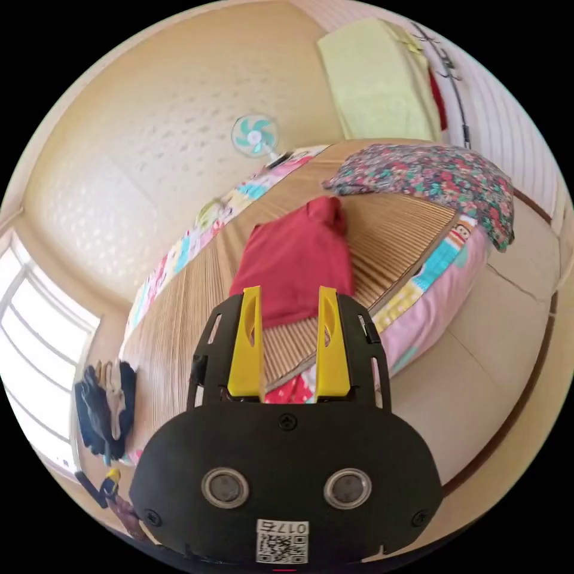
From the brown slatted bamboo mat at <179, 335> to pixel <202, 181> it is 5.4 feet.
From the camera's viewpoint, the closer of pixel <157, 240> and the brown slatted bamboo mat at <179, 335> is the brown slatted bamboo mat at <179, 335>.
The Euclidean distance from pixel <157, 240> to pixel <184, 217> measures 1.4 feet.
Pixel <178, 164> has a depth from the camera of 3.9 feet.
